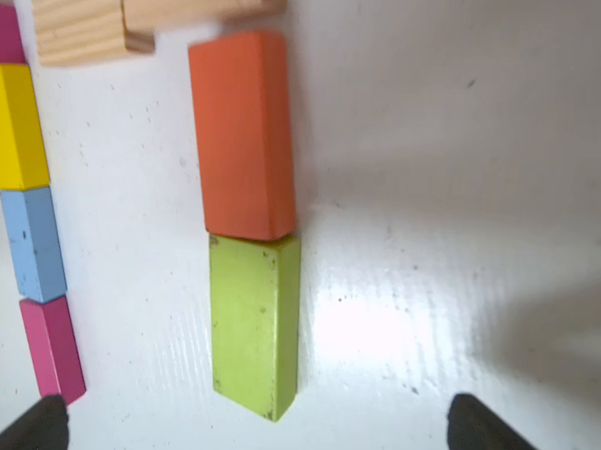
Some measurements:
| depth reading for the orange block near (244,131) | 4.8 inches. |
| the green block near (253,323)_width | 1.3 inches. |
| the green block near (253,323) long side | 2.4 inches. |
